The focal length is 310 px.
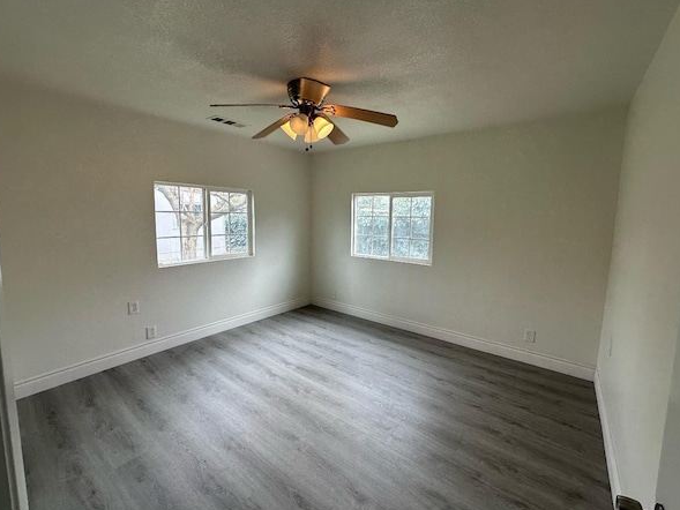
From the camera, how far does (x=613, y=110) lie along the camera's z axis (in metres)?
2.65

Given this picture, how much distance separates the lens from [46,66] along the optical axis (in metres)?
2.01

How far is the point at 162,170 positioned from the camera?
3173 millimetres

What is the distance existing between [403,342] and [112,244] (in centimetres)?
321

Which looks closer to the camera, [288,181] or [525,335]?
[525,335]

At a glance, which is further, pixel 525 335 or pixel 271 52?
pixel 525 335

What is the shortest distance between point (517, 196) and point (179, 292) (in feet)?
12.2

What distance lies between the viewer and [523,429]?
2.28m

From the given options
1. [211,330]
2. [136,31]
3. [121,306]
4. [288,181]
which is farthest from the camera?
[288,181]

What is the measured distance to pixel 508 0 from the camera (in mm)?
1376

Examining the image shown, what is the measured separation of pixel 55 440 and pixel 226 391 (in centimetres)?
109

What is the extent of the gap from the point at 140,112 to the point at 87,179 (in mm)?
795

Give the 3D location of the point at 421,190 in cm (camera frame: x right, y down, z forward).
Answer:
(100, -79, 384)

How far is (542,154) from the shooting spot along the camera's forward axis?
9.86 feet

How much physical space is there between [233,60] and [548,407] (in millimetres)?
3397

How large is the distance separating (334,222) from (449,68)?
9.53ft

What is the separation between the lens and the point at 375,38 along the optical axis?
1.67 metres

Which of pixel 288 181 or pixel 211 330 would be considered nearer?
pixel 211 330

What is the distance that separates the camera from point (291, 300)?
4867 millimetres

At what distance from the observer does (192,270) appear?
355 cm

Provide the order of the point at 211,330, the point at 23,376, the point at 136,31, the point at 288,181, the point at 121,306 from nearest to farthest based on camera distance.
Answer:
the point at 136,31 → the point at 23,376 → the point at 121,306 → the point at 211,330 → the point at 288,181

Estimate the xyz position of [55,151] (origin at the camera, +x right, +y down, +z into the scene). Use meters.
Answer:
(-2.34, -0.85, 2.52)

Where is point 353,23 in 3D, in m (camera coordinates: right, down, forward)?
(0.07, -1.16, 1.54)
